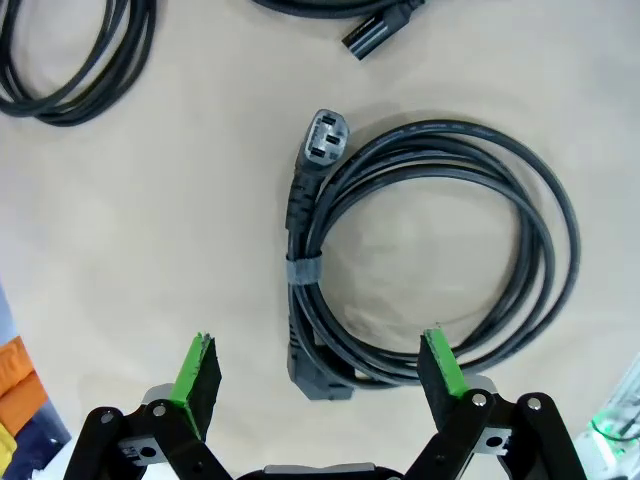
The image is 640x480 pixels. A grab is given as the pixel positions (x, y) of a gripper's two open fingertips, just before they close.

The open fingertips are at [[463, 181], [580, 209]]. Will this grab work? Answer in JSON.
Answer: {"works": false, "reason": "finger_hits_object"}

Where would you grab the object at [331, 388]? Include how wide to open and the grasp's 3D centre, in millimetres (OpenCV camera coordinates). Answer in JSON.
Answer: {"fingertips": [[276, 287], [354, 284]], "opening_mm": 45, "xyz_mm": [-3, 22, 205]}

